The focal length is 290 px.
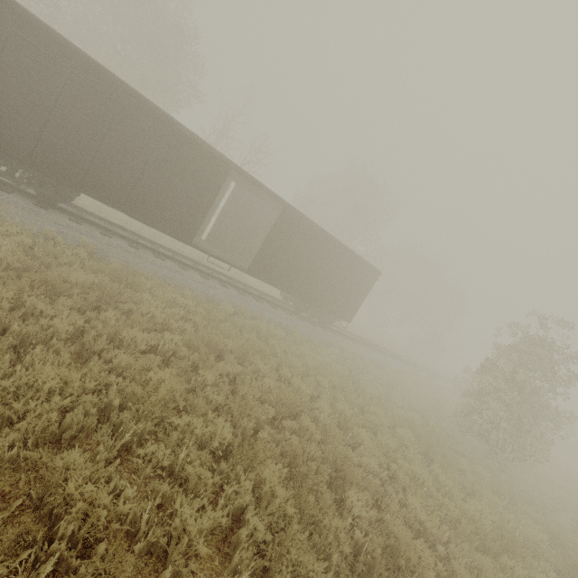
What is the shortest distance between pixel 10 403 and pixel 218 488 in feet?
10.0

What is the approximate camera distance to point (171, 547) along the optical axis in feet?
10.2

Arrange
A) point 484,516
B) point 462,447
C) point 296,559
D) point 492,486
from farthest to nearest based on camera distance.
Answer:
point 462,447
point 492,486
point 484,516
point 296,559

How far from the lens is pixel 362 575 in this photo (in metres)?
4.21

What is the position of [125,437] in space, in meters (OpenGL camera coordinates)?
(-2.32, -2.11, -4.11)

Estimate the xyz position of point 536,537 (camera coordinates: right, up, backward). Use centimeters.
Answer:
(647, -649, -754)

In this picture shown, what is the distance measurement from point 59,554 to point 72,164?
33.5ft

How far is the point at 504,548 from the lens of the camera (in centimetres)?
648

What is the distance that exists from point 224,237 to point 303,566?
1405 centimetres

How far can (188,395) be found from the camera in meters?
5.45

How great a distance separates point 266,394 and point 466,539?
5089 mm

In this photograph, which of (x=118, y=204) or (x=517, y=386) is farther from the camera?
(x=517, y=386)

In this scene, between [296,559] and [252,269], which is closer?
[296,559]

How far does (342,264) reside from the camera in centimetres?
1581

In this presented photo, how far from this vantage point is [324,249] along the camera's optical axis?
48.8ft

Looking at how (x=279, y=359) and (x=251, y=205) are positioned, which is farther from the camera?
(x=251, y=205)

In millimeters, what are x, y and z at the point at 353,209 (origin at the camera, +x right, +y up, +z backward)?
(6989, 8651, -31281)

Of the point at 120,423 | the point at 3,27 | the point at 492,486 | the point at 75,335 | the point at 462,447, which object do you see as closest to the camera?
the point at 120,423

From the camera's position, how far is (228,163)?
11047 millimetres

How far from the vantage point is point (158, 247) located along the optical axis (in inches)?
530

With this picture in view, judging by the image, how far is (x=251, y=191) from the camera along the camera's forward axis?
599 inches
